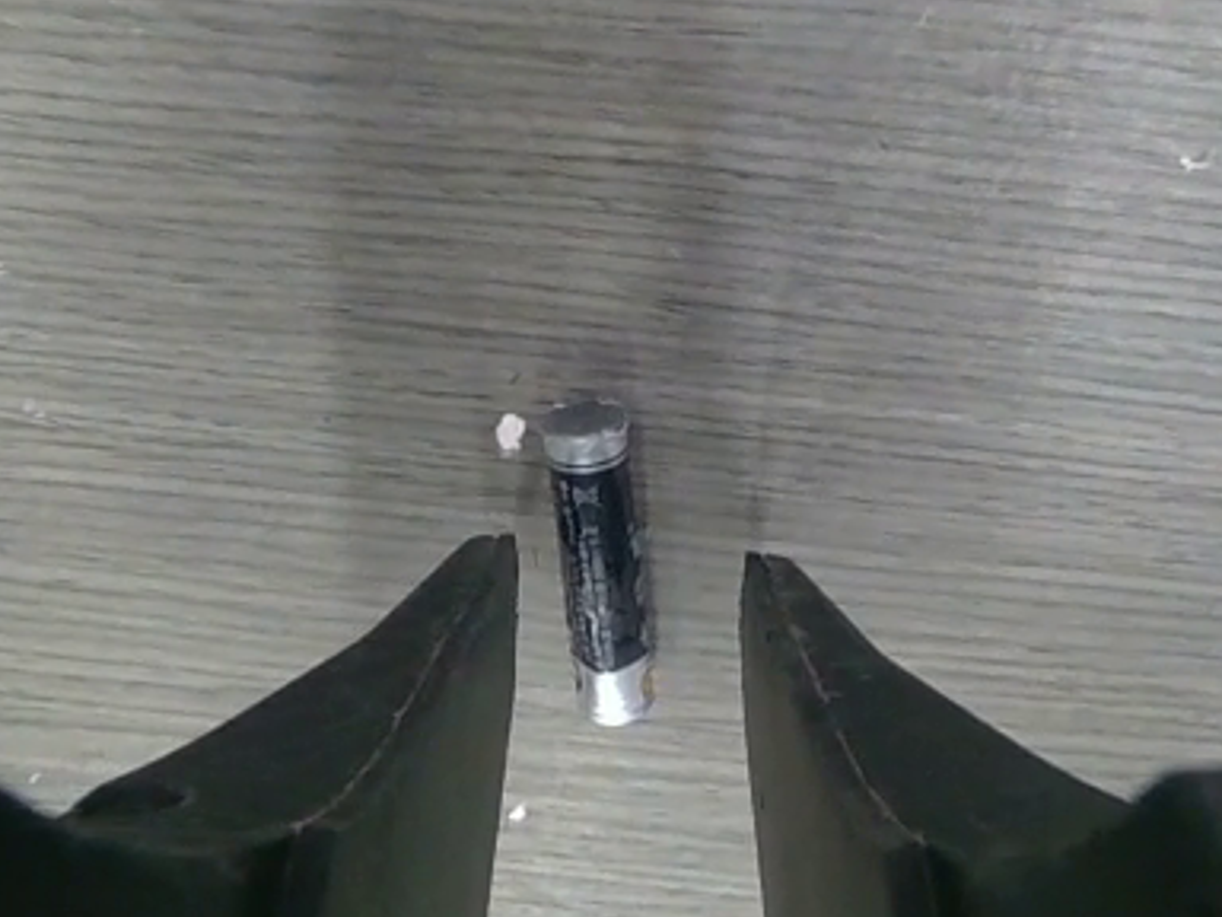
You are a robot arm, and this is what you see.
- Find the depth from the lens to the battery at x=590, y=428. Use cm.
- 14.3 centimetres
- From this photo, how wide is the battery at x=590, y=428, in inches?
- 0.4 inches
